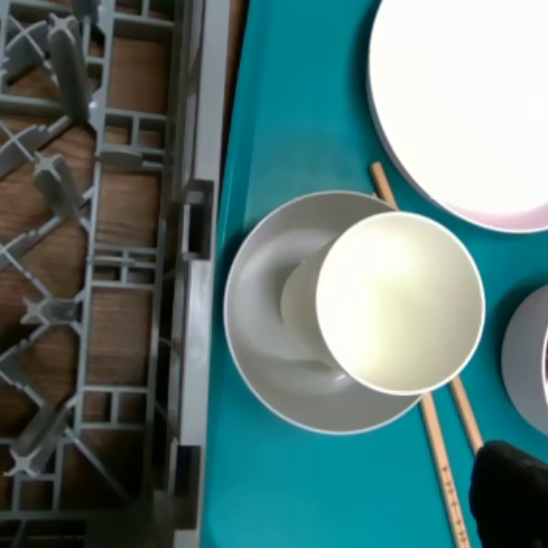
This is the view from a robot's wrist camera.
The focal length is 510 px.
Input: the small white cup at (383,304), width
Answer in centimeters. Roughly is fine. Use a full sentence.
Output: The real-world width of the small white cup at (383,304) is close to 8 centimeters.
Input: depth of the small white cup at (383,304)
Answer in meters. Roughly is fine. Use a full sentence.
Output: Seen from the camera, the small white cup at (383,304) lies at a depth of 0.22 meters.
